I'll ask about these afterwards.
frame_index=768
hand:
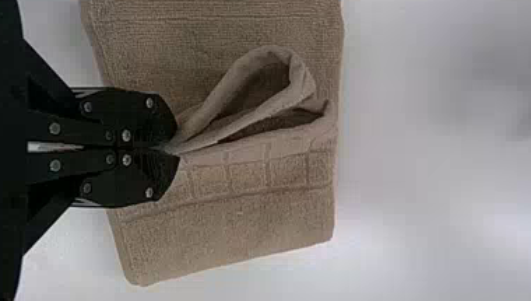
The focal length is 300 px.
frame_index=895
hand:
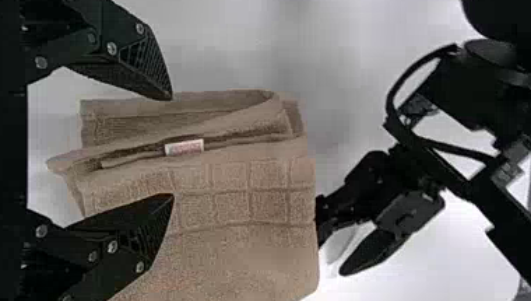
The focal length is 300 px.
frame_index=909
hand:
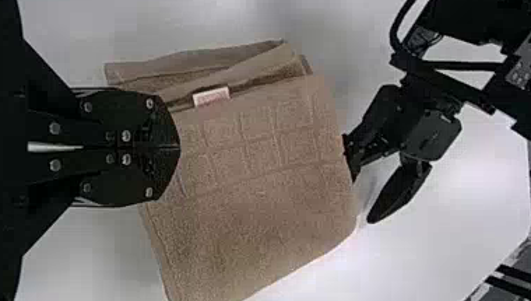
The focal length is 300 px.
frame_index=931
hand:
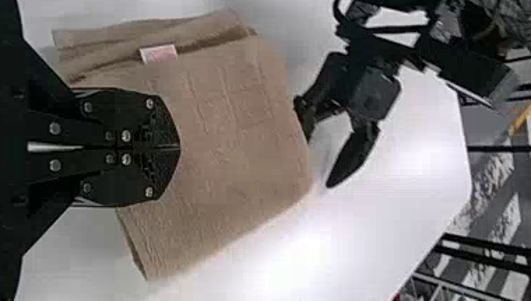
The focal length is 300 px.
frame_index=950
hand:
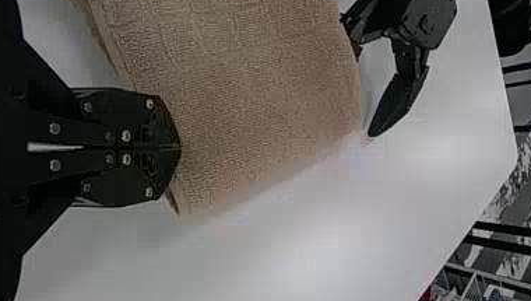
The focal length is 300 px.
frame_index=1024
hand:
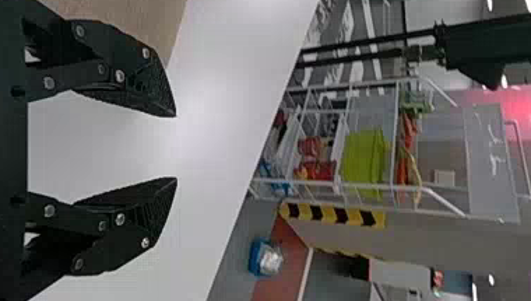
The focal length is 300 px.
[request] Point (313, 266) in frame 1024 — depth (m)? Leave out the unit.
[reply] 3.032
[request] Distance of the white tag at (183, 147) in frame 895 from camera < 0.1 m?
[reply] No
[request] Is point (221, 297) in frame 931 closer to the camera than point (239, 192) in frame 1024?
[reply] Yes
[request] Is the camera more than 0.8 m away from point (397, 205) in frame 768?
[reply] No
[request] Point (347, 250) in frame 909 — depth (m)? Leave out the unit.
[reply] 0.365
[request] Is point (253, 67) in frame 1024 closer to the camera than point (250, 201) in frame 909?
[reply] No
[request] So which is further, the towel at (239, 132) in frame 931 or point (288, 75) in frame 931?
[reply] point (288, 75) in frame 931
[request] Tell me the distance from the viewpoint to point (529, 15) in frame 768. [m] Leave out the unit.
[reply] 0.292
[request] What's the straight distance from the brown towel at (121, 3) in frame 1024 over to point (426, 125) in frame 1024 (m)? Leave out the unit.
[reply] 2.319
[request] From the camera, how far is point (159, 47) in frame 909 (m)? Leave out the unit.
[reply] 0.244
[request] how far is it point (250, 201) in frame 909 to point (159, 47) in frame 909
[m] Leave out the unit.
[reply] 0.144
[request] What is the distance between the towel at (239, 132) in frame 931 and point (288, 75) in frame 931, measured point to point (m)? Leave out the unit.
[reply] 0.136
